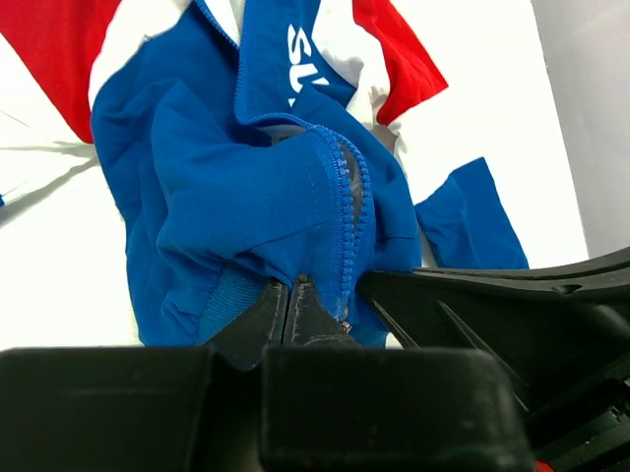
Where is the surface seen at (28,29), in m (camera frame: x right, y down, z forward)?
(-0.189, -0.142, 0.259)

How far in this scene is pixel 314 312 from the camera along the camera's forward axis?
102mm

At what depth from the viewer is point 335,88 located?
341mm

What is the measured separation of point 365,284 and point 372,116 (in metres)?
0.206

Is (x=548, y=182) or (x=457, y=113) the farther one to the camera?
(x=548, y=182)

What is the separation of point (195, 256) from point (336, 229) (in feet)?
0.215

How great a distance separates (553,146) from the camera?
511 mm

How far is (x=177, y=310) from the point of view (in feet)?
0.660

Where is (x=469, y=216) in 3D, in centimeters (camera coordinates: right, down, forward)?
(17.1, -2.4, 40.7)

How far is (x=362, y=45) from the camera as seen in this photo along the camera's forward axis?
0.328 metres

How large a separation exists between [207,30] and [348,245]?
0.809ft

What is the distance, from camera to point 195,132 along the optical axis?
9.06 inches

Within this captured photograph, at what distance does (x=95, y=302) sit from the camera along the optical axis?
0.266m

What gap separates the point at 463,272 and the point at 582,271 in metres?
0.041

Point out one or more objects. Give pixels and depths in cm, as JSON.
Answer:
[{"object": "blue hem", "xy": [221, 299], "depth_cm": 17.5}, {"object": "zipper teeth", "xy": [347, 227], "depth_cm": 15.6}]

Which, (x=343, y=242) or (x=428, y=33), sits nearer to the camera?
(x=343, y=242)

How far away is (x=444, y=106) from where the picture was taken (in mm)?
437

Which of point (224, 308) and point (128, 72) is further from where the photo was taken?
point (128, 72)
